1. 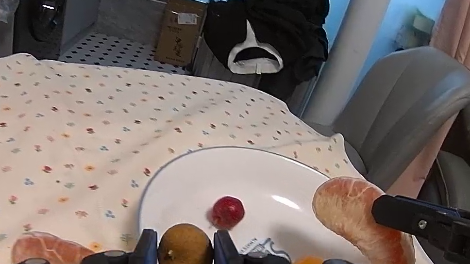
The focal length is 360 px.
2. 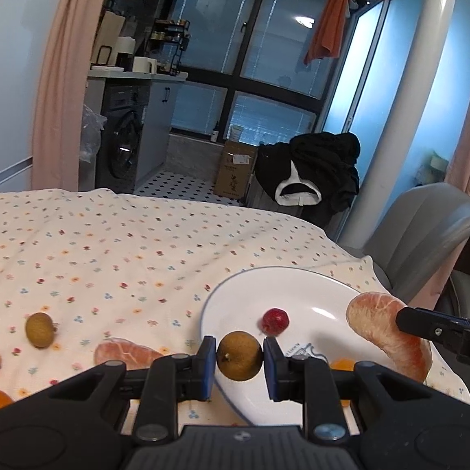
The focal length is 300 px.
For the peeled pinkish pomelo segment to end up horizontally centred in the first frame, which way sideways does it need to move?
Right
